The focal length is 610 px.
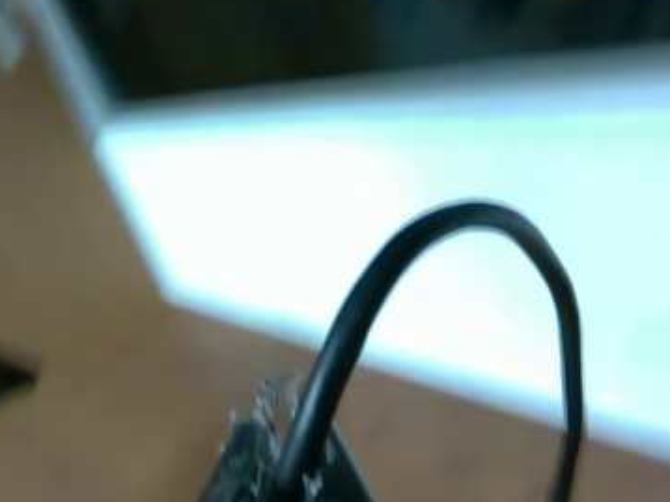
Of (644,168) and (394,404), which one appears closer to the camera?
(644,168)

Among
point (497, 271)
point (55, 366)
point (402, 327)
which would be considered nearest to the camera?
point (497, 271)

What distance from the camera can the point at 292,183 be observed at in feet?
2.555

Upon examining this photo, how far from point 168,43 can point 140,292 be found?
46.0 centimetres

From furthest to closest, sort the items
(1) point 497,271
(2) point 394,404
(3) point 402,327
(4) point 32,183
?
(4) point 32,183
(3) point 402,327
(2) point 394,404
(1) point 497,271

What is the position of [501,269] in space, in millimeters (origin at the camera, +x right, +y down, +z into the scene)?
(172, 19, 655)

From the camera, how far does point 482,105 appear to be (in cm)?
55.3

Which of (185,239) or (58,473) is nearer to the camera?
(58,473)

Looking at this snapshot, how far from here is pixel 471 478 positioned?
2.085 feet

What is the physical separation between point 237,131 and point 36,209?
16.55 inches

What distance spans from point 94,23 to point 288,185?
46.4cm

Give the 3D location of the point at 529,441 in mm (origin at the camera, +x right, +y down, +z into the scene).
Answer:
(200, 199, 654)

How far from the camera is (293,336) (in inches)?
36.40

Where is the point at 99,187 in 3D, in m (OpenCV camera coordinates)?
(-0.416, -0.112, 1.033)

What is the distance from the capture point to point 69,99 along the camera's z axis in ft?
3.171

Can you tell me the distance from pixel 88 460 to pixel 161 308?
0.347m

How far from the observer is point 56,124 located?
3.141 ft

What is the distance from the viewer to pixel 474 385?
74.0cm

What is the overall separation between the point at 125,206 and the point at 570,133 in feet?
2.610

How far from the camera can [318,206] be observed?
2.521 ft

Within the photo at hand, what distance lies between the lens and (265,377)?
865 millimetres

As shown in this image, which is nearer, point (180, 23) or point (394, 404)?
point (394, 404)

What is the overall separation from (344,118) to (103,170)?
1.840 feet
